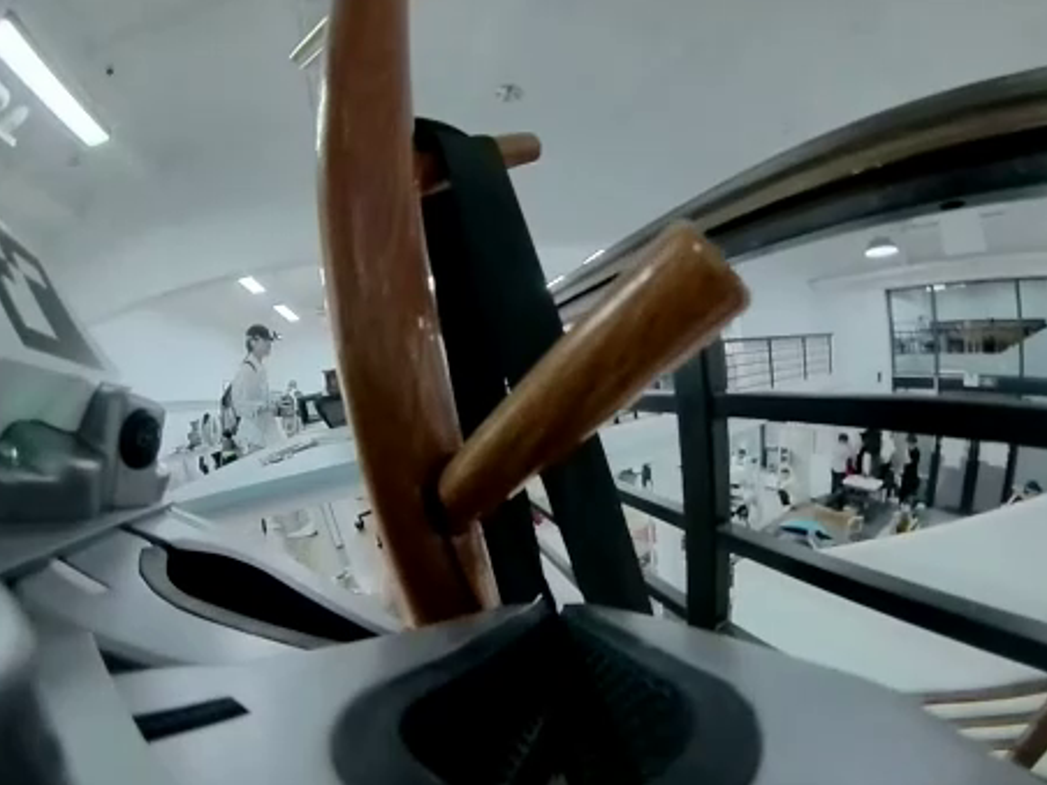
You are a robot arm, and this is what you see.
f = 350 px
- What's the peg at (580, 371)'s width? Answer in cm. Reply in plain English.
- 1.6 centimeters or so.
